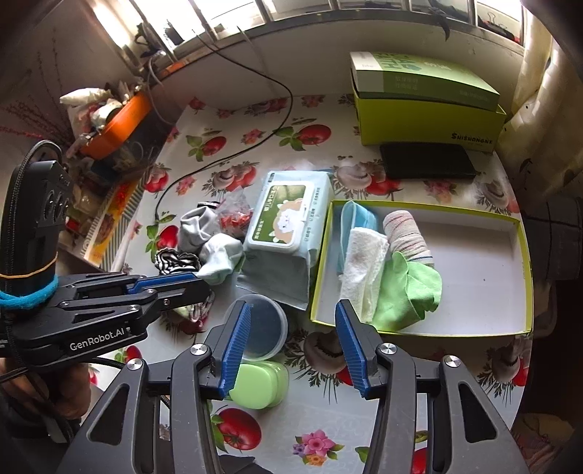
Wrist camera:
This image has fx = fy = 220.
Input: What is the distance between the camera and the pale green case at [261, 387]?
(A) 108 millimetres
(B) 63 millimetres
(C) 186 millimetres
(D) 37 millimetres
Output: C
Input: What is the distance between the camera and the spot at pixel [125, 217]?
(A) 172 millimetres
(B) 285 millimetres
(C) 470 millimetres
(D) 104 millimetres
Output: C
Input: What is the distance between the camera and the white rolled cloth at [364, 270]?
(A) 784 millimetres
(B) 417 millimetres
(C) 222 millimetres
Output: C
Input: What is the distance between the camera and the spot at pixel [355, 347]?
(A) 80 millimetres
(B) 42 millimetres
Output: A
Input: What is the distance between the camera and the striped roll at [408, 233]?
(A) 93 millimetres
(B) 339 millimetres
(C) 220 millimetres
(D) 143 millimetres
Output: C
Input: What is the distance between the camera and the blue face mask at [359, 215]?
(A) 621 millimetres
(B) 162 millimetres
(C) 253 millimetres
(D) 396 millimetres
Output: C
